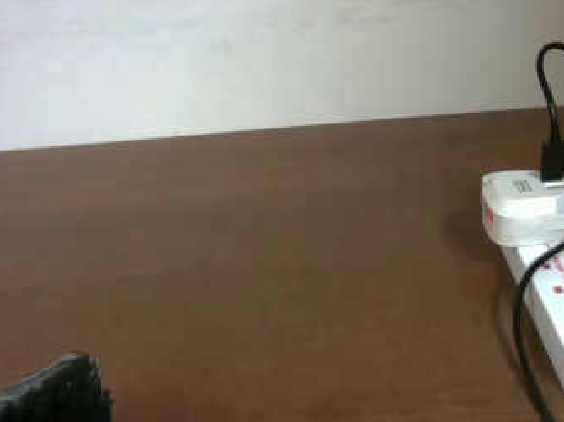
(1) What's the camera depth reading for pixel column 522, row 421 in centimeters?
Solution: 26.7
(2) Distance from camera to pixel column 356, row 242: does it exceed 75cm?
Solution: no
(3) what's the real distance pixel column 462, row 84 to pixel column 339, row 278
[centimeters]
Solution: 31.4
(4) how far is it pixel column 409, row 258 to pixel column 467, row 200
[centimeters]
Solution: 9.2
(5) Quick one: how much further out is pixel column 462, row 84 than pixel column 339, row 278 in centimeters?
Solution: 19.6
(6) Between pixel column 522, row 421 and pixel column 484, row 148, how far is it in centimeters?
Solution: 31.3
